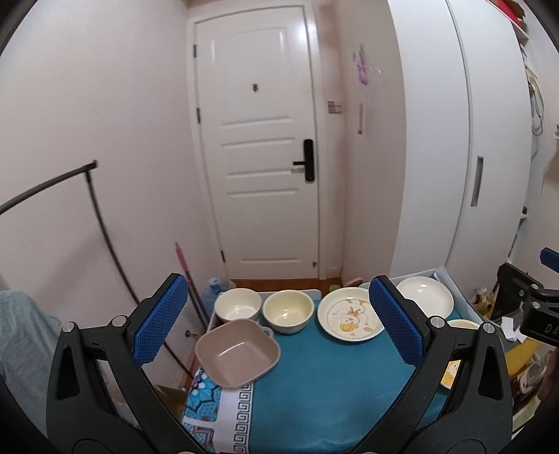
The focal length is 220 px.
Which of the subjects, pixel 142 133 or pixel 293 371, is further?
pixel 142 133

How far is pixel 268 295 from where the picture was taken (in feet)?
1.887

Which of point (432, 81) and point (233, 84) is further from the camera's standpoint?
point (233, 84)

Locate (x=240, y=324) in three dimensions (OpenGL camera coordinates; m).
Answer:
(-0.094, -0.258, -0.470)

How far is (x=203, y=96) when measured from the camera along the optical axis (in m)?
1.161

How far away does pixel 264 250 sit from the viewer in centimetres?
150.9

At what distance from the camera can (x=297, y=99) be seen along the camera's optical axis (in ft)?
3.676

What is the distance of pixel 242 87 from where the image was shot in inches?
44.67

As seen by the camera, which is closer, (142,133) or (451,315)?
(451,315)

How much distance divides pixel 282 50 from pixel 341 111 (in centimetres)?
53.6

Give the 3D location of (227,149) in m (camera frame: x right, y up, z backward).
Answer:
(-0.323, 0.434, -1.278)

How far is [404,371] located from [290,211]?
1136 mm

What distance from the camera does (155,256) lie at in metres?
0.877

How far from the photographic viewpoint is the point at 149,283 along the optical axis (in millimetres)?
806

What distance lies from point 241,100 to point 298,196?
711 millimetres

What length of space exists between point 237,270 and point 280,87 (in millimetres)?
1331

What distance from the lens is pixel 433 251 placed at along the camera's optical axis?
60.3 cm
